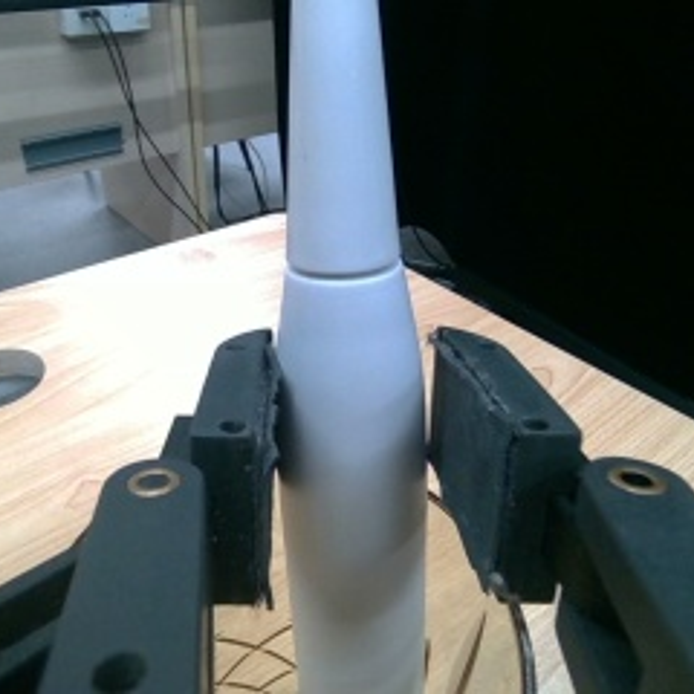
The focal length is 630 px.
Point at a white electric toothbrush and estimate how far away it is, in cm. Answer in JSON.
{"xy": [345, 339], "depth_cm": 9.2}
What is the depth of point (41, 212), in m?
1.92
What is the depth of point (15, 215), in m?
1.90
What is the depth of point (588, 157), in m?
1.07
